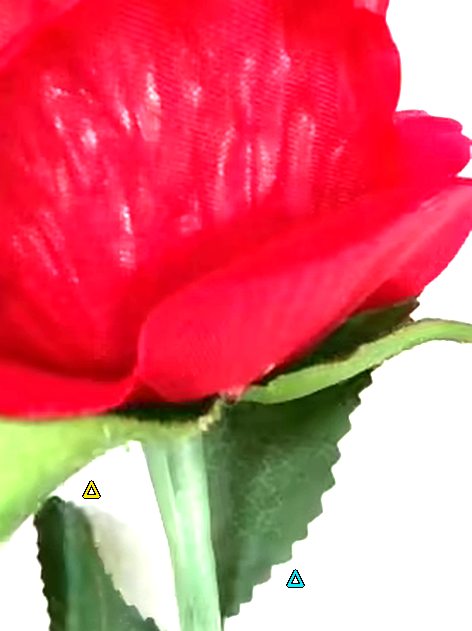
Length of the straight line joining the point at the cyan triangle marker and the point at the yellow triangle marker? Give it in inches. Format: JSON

{"result_in": 1.6}

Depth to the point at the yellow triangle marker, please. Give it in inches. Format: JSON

{"result_in": 5.0}

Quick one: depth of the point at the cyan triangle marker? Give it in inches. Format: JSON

{"result_in": 4.9}

